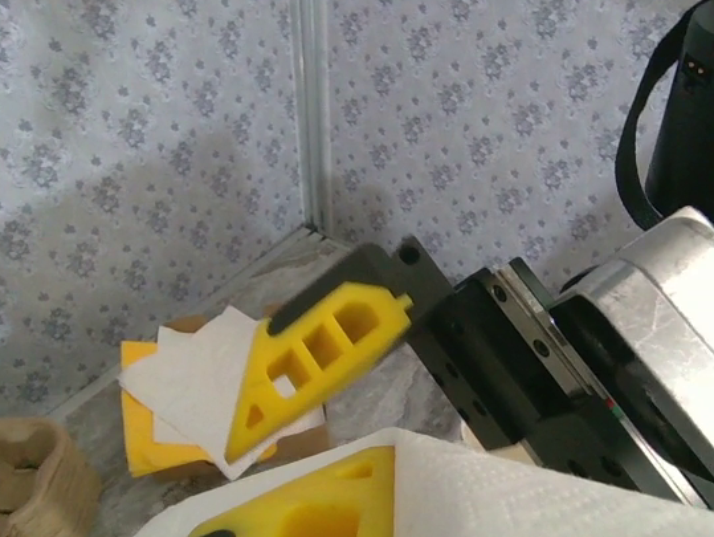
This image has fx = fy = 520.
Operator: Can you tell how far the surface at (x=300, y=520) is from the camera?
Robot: 7.0 cm
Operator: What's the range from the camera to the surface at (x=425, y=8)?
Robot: 70.0 cm
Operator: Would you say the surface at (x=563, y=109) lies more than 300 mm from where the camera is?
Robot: yes
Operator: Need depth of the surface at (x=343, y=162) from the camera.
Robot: 94.2 cm
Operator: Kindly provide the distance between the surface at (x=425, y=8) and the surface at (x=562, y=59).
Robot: 19.7 cm
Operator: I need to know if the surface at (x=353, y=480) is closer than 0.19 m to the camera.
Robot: yes
